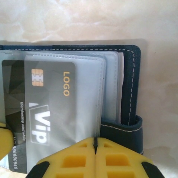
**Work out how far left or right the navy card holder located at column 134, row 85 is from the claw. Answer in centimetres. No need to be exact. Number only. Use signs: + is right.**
2

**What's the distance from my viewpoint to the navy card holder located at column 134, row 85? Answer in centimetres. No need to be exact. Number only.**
8

